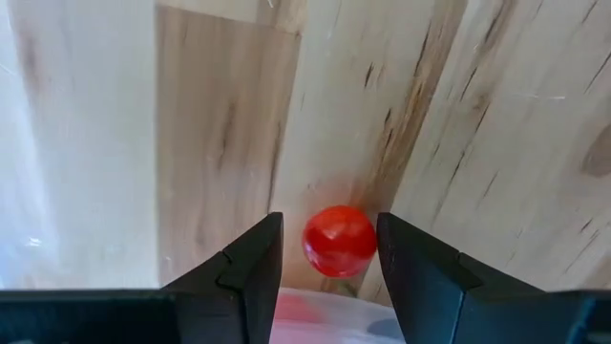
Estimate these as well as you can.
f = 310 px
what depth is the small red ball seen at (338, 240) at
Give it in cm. 10.4
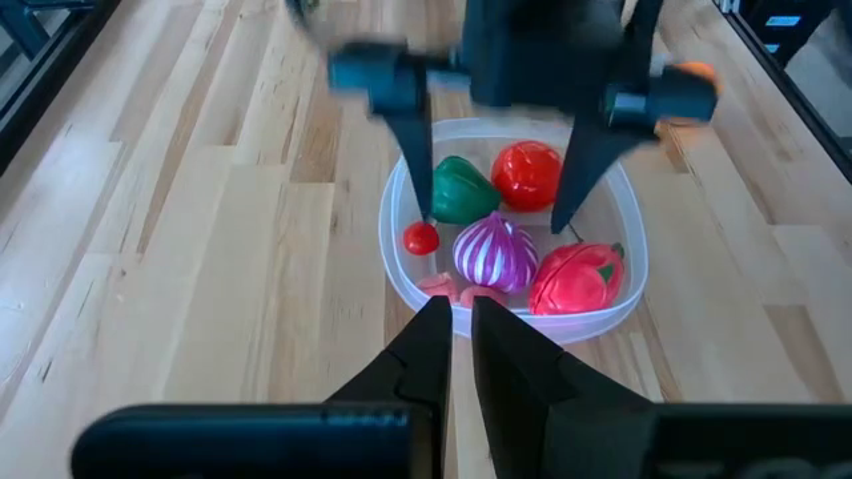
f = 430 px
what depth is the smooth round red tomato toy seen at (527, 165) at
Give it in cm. 30.6
